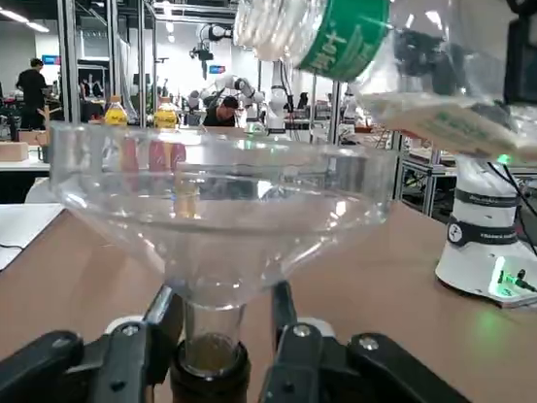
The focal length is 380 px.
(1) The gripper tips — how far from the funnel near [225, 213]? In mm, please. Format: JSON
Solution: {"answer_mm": 74}
